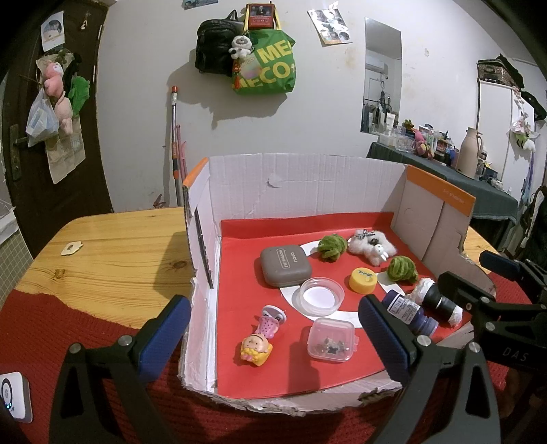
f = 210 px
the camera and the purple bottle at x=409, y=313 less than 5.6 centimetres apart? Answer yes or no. No
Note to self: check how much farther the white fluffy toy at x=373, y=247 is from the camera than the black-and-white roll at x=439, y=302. 9.0 centimetres
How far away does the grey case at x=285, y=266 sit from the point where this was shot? 20.3 centimetres
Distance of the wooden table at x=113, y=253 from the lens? 24.5 centimetres
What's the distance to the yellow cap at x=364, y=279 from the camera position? 19.7 centimetres
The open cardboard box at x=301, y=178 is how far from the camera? 25.0 centimetres
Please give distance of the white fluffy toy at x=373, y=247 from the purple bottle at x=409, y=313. 11.0 centimetres
